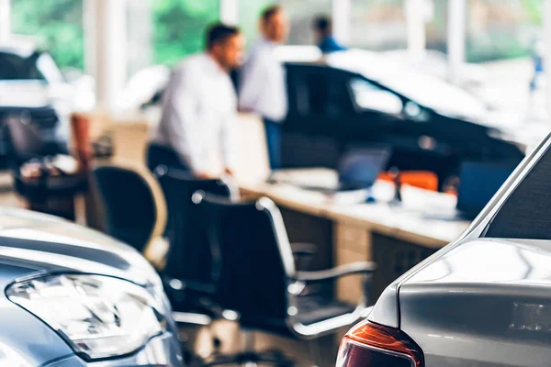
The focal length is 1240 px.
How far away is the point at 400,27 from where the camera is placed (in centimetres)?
1762

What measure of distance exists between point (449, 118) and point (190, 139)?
331cm

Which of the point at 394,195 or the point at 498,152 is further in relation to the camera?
the point at 498,152

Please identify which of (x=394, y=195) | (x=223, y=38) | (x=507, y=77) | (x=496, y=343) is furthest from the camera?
(x=507, y=77)

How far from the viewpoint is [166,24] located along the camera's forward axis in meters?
18.3

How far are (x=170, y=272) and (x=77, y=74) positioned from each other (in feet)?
40.2

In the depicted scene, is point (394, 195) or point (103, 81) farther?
point (103, 81)

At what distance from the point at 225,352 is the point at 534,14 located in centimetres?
1051

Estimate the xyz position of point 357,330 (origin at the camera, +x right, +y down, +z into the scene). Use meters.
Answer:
(0.14, 0.24, 2.05)

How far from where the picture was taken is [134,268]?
3278mm

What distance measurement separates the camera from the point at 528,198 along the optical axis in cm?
231

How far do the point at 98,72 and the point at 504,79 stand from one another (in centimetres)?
551

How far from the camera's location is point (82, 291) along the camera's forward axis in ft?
9.50

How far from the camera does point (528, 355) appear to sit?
174cm

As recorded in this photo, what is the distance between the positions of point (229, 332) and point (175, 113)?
4.33 feet

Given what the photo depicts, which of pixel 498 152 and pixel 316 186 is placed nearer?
pixel 316 186

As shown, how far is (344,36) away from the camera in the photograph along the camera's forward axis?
18.4 meters

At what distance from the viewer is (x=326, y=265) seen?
664 cm

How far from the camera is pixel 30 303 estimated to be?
2.66 meters

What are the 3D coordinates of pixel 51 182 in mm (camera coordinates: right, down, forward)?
(-1669, -10, 9286)

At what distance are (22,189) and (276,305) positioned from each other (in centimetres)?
505

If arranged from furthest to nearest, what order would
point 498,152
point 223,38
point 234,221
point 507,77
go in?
point 507,77, point 498,152, point 223,38, point 234,221

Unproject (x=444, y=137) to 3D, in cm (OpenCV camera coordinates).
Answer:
(135, -37, 994)
